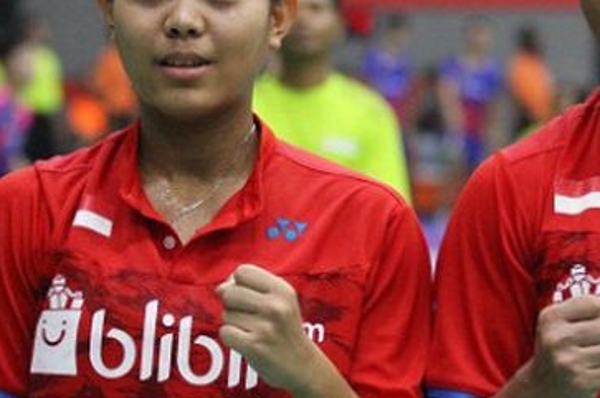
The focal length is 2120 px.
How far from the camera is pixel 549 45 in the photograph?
59.7 feet

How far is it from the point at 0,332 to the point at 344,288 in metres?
0.45

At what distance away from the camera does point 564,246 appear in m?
2.65

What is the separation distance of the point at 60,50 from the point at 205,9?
1687 cm

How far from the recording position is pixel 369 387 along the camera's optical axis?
2.65m

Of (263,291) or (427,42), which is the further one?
(427,42)

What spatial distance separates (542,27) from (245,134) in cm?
1565

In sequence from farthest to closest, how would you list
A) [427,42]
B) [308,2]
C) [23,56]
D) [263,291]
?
[427,42] > [23,56] > [308,2] > [263,291]

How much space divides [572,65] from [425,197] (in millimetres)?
2842

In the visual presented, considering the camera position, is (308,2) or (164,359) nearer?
(164,359)

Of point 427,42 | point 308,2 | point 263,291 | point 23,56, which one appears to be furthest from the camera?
point 427,42

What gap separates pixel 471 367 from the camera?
105 inches

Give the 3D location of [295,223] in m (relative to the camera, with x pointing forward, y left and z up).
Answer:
(2.70, 0.01, -0.03)

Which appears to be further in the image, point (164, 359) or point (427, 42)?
point (427, 42)

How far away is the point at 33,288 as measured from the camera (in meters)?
2.73

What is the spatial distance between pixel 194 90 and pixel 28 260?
0.31 meters

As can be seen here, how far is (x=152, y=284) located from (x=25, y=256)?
0.60ft

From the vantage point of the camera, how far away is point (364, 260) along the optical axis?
2678 millimetres

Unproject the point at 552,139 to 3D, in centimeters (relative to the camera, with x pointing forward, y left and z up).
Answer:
(275, -33, 8)

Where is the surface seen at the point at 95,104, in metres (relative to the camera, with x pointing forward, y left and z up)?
(17.31, 1.67, 0.77)

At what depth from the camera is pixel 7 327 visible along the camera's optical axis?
2.72 m

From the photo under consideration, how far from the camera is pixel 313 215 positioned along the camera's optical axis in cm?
271

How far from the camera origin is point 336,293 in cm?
266
